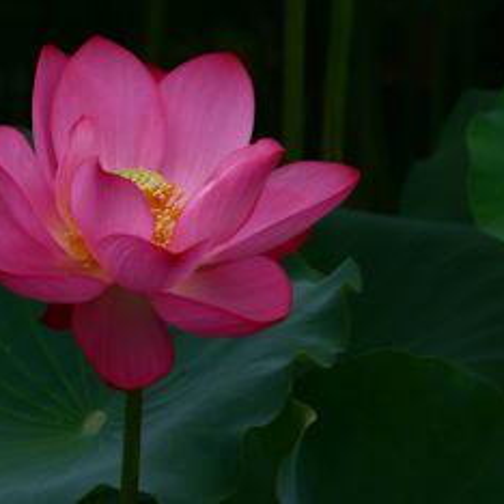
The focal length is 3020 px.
> What's the depth to the pink lotus flower located at 141,205 (feet)?
I'd estimate 4.8 feet.
